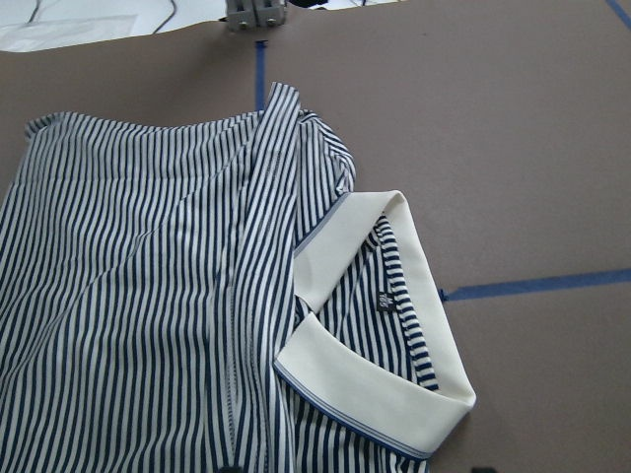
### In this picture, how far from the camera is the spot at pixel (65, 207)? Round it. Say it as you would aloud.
thirty-eight centimetres

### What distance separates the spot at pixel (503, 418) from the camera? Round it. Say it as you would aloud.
twenty-seven centimetres

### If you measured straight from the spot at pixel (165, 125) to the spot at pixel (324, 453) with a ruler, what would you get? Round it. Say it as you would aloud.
thirty-five centimetres

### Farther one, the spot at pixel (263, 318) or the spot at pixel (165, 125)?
the spot at pixel (165, 125)

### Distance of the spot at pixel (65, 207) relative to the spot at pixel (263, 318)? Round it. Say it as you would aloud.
twenty-one centimetres

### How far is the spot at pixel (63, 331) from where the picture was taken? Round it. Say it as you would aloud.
thirty-one centimetres

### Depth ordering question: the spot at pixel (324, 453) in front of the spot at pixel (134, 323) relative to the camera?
yes

